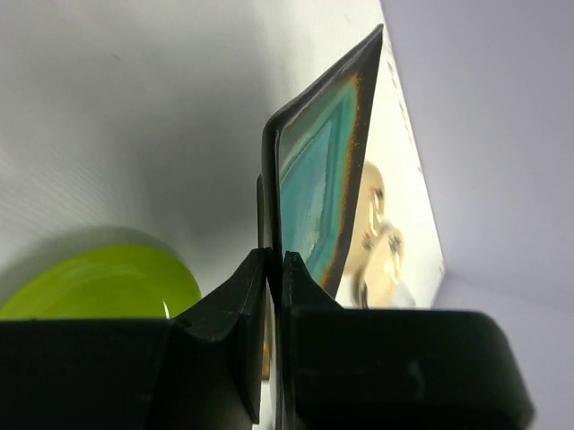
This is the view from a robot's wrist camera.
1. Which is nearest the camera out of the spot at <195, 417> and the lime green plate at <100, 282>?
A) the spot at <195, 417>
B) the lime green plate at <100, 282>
A) the spot at <195, 417>
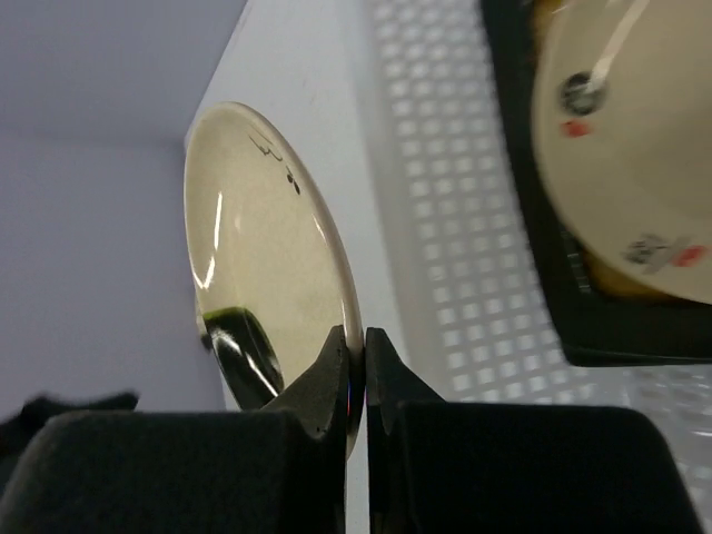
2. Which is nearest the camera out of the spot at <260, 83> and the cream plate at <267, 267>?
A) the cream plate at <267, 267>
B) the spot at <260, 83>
A) the cream plate at <267, 267>
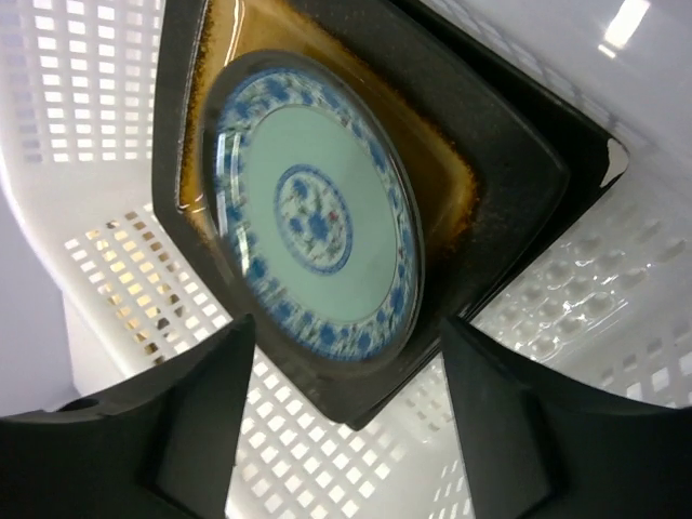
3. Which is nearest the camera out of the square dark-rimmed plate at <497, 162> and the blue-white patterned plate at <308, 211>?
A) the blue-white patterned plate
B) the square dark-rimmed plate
B) the square dark-rimmed plate
